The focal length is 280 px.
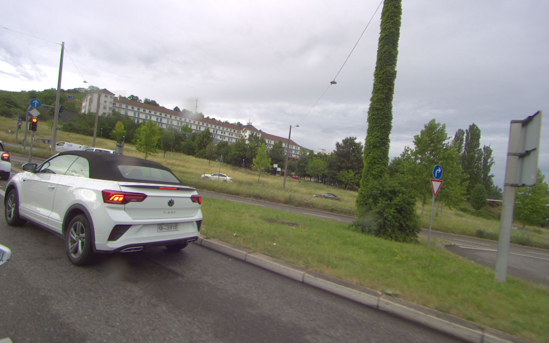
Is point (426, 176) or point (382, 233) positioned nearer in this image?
point (382, 233)

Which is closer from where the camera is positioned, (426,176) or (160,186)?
(160,186)

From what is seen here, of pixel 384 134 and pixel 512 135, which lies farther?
pixel 384 134

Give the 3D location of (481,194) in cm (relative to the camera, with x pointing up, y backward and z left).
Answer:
(-384, -7209, -5268)

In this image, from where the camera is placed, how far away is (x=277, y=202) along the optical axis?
84.5ft

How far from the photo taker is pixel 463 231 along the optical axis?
26.5 metres

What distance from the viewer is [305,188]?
5496cm

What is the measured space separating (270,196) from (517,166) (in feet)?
67.8

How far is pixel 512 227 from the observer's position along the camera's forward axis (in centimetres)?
664

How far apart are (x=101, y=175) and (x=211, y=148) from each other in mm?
67676

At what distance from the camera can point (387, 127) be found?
12730mm

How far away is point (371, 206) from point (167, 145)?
2467 inches

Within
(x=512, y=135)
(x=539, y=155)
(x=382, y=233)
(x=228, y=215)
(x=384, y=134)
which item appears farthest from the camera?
(x=384, y=134)

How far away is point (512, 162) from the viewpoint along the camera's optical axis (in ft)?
22.1

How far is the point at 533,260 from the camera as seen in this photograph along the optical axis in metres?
17.2

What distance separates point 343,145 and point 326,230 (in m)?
72.2

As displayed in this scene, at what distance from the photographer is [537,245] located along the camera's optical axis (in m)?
26.7

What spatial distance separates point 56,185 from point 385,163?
11749mm

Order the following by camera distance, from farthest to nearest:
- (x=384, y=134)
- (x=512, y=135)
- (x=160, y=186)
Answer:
1. (x=384, y=134)
2. (x=512, y=135)
3. (x=160, y=186)

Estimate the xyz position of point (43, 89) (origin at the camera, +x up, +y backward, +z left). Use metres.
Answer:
(5.53, -18.13, 14.91)

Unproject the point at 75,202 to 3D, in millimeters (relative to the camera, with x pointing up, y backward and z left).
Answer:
(-307, -3819, 2704)

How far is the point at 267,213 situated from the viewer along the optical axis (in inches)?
531

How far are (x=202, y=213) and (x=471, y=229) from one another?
29.9 meters
